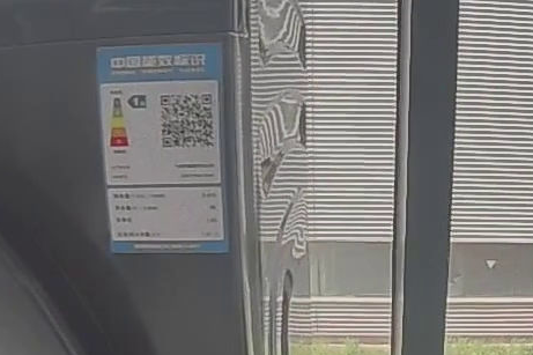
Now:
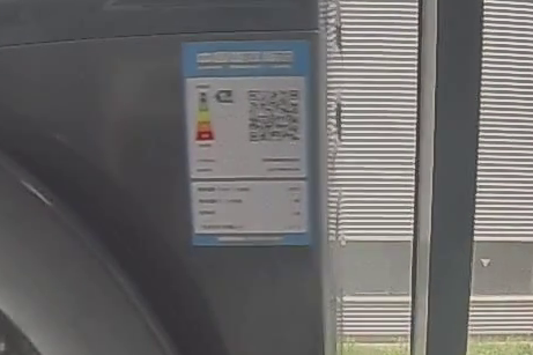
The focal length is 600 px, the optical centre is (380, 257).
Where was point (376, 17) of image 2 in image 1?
[360, 23]
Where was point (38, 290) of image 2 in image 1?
out of view
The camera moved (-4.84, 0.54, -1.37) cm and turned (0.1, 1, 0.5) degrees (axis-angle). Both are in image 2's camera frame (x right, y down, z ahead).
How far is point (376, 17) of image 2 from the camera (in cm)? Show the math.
Same point in image 1: (360, 23)
Lens distortion: too large to triangulate
Estimated depth ≈ 89.9 cm
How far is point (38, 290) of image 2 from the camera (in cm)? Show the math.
Same point in image 1: out of view, so can't triangulate
Estimated depth ≈ 29.8 cm
